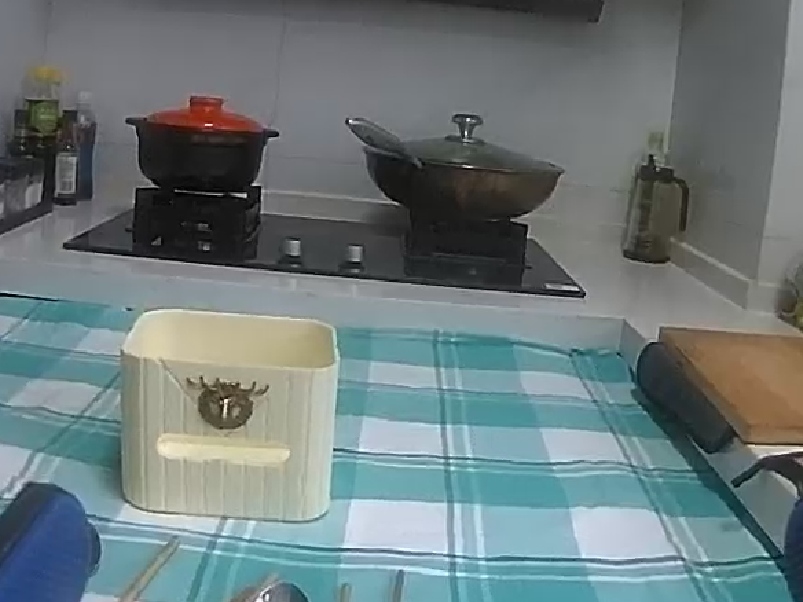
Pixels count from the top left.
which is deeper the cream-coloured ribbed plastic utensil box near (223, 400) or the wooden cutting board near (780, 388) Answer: the wooden cutting board
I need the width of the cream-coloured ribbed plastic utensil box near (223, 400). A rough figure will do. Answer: approx. 0.15 metres
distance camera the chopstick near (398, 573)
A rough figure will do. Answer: approx. 0.54 metres
